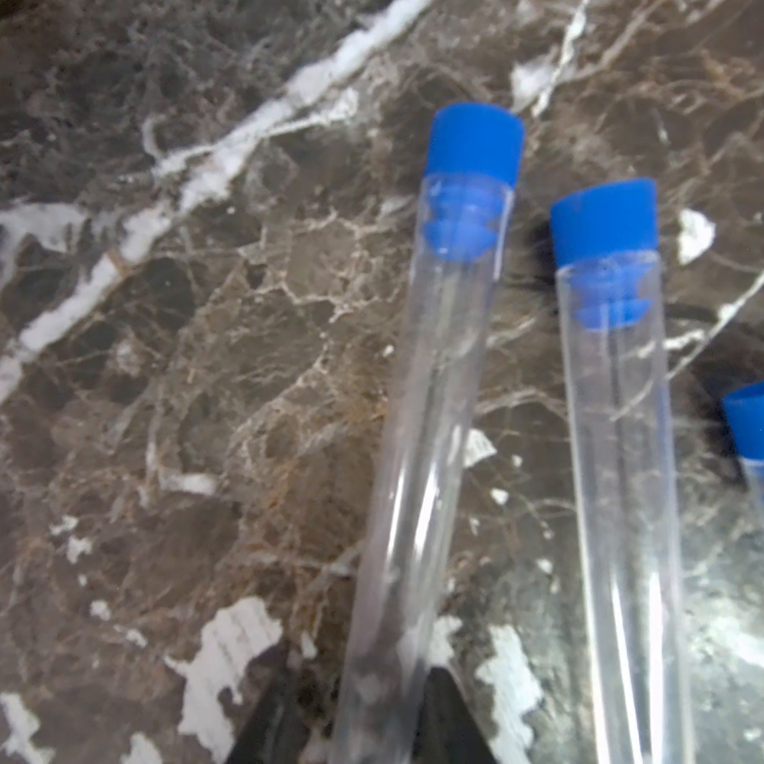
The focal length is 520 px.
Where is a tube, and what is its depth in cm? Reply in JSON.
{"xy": [377, 686], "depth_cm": 9.2}
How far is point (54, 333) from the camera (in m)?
0.101
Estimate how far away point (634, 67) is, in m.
0.092
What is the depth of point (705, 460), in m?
0.092
